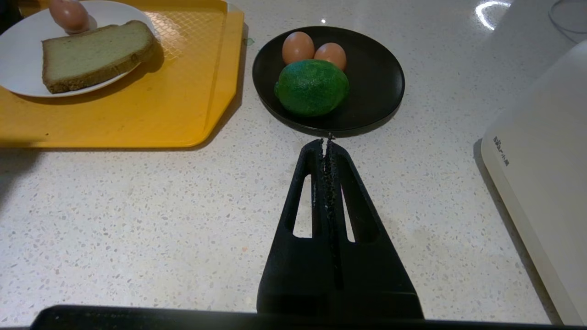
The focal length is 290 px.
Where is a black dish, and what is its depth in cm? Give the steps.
Position in the image: (375, 78)
Opposite edges: (252, 78), (404, 83)
Span in the image = sqrt((404 - 252)**2 + (83 - 78)**2) = 152 px
True span ~ 19.9 cm
Distance from the camera = focal length * true span / span in the image = 290 * 19.9 / 152 = 38.0 cm
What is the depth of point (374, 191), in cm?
32.2
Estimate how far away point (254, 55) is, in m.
0.422
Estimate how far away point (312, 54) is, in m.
0.366
